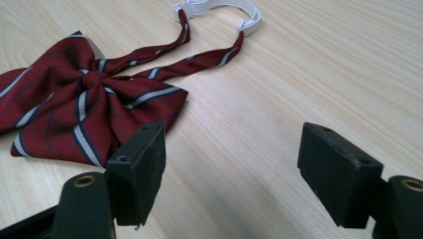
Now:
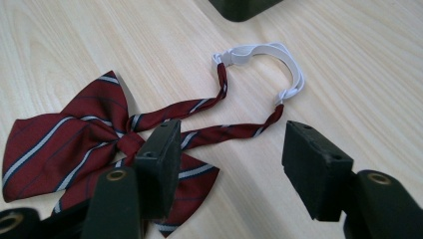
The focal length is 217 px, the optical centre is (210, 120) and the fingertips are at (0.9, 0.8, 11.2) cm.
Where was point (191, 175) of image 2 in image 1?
[158, 95]
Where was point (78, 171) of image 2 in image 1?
[40, 108]
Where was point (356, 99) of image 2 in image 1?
[314, 27]
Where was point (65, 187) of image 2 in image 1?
[26, 122]
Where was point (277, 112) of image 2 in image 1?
[239, 37]
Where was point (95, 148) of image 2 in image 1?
[60, 89]
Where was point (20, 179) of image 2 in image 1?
out of view
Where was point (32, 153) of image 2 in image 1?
out of view
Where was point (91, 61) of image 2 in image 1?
[60, 30]
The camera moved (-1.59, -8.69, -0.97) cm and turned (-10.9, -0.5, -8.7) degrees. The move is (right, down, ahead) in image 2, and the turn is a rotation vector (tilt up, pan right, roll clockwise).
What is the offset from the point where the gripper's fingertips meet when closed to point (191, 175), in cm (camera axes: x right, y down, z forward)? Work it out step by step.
Same point in image 1: (158, 95)
Lens distortion: small
Without the rotation = (158, 95) rotated by (10.9, 0.5, 8.7) degrees = (165, 44)
Shift in y = 44 - 175 = -131 px
Pixels from centre = 44 - 120 = -76 px
Depth = (focal length * move down - pixels from centre * move ahead) / shift = (217 * (-8.69) - (-76) * (-0.97)) / (-131) = (-1885.73 - 73.72) / (-131) = -1959.45 / (-131) = 15.0 cm
Right of the camera = (x - centre x) * depth / focal length = (191 - 210) * 15.0 / 217 = -1.3 cm
Down from the camera = (y - centre y) * depth / focal length = (175 - 120) * 15.0 / 217 = 3.8 cm
From the fingertips = (right, down, depth) - fingertips = (-1.3, 3.8, 15.0) - (0.9, 0.8, 11.2) = (-2.2, 3.0, 3.8) cm
Is that point where the fingertips would close? no
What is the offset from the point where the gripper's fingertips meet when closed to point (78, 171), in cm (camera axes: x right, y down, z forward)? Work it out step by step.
Same point in image 1: (40, 108)
Lens distortion: small
Without the rotation = (40, 108) rotated by (10.9, 0.5, 8.7) degrees = (43, 39)
Shift in y = 39 - 171 = -132 px
Pixels from centre = 39 - 120 = -81 px
Depth = (focal length * move down - pixels from centre * move ahead) / shift = (217 * (-8.69) - (-81) * (-0.97)) / (-132) = (-1885.73 - 78.57) / (-132) = -1964.3 / (-132) = 14.9 cm
Right of the camera ~ -9.2 cm
Down from the camera ~ 3.6 cm
From the fingertips = (right, down, depth) - fingertips = (-9.2, 3.6, 14.9) - (0.9, 0.8, 11.2) = (-10.1, 2.8, 3.7) cm
Is that point where the fingertips would close? no
